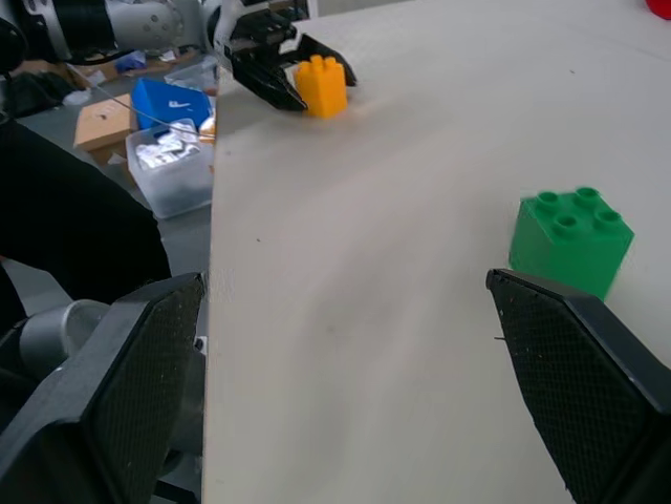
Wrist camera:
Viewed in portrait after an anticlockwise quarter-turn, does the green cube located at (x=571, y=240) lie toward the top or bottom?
top
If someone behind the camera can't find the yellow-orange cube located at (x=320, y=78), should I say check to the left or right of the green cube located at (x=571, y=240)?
left
